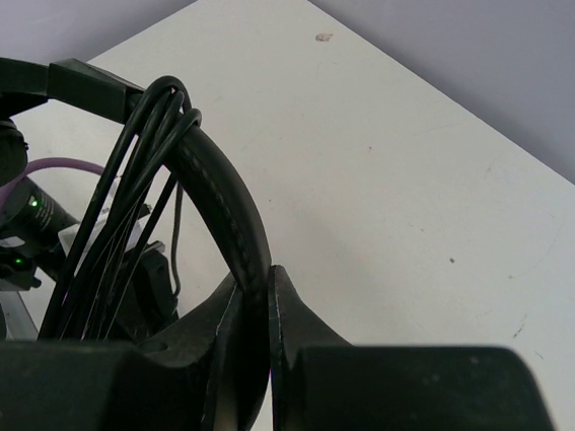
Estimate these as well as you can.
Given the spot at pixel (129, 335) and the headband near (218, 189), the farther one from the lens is the spot at pixel (129, 335).
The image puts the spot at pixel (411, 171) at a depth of 0.596 meters.
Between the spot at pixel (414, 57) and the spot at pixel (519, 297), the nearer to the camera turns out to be the spot at pixel (519, 297).
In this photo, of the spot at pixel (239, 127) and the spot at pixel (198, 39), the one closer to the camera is the spot at pixel (239, 127).
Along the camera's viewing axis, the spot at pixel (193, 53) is 0.750 meters out.
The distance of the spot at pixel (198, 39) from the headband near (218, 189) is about 0.752 meters.
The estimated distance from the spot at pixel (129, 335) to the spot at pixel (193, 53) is 0.592 meters.
